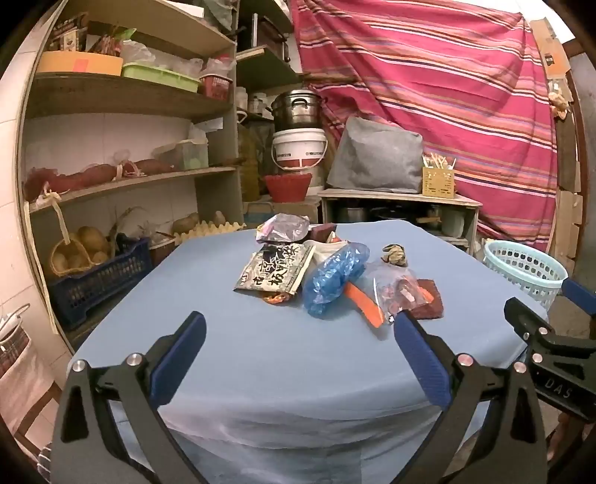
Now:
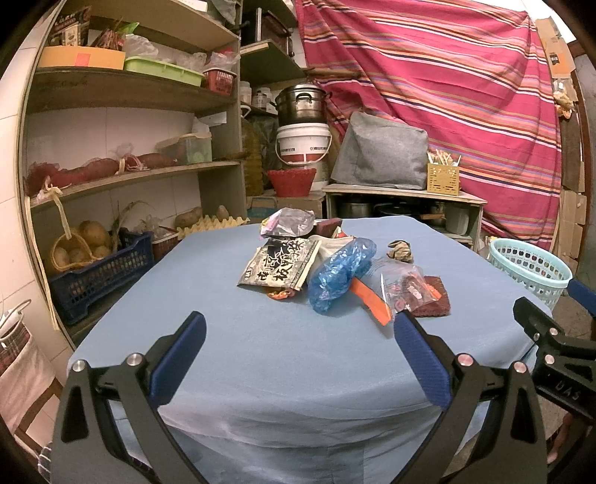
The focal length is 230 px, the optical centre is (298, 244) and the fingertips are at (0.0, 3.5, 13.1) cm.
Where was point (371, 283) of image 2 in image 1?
[364, 287]
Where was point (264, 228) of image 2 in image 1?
[259, 234]
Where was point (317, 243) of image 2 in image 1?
[312, 248]
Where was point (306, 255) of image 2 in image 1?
[301, 259]
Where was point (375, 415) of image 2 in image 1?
[371, 415]
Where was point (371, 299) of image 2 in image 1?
[364, 303]
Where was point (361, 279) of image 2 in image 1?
[354, 283]
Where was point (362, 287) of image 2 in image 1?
[355, 291]
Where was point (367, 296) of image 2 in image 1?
[360, 299]
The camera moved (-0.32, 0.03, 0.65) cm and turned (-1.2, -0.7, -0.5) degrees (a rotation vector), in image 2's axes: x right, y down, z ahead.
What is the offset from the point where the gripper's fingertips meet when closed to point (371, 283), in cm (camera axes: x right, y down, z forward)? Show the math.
Match in image 1: (364, 287)
Lens distortion: small
Without the rotation = (364, 287) rotated by (1.2, 0.7, 0.5) degrees = (366, 283)
Disparity in x = 366 - 371 = -5 px, too small to triangulate
Estimated depth ≈ 25.5 cm
Right of the camera ≈ 8.5 cm
Down from the camera ≈ 4.5 cm
From the fingertips = (right, down, depth) - fingertips = (8.5, 4.5, 25.5) - (0.0, 3.5, 13.1) = (8.5, 1.0, 12.4) cm
Between the fingers? no
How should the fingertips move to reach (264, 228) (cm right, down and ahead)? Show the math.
Match in image 1: (259, 234)
Lens distortion: small
Without the rotation = (259, 234) rotated by (1.2, 0.7, 0.5) degrees = (262, 229)
Disparity in x = 262 - 264 = -2 px, too small to triangulate
Estimated depth ≈ 34.9 cm
Right of the camera = (x - centre x) * depth / focal length = (264 - 298) * 34.9 / 230 = -5.2 cm
Down from the camera = (y - centre y) * depth / focal length = (228 - 244) * 34.9 / 230 = -2.4 cm
From the fingertips = (right, down, depth) - fingertips = (-5.2, -2.4, 34.9) - (0.0, 3.5, 13.1) = (-5.2, -5.9, 21.8) cm
Between the fingers? no
